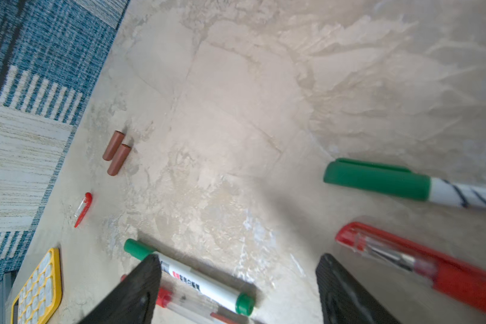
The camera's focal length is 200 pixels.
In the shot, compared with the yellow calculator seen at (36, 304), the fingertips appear higher.
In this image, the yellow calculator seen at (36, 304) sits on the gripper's left.
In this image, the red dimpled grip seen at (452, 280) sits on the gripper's right.
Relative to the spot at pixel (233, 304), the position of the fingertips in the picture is higher.
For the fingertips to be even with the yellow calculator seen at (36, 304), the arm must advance 10.7 centimetres.
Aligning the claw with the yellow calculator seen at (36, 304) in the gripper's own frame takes 28.6 centimetres to the left and 22.2 centimetres down.
